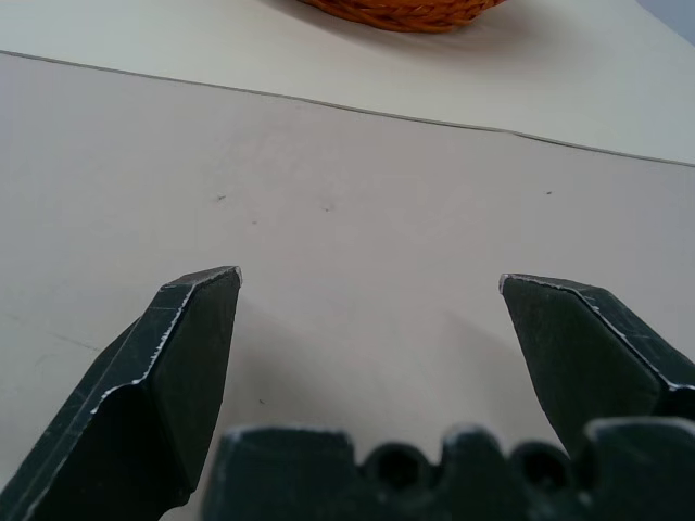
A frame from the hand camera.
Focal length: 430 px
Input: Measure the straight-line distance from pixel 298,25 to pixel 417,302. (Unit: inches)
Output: 7.4
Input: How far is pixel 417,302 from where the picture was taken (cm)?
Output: 13.3
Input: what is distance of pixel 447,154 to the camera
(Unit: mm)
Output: 196
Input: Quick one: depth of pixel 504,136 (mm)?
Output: 218
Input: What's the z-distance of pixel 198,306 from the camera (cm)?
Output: 7.2
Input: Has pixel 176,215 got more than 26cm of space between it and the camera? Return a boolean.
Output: false
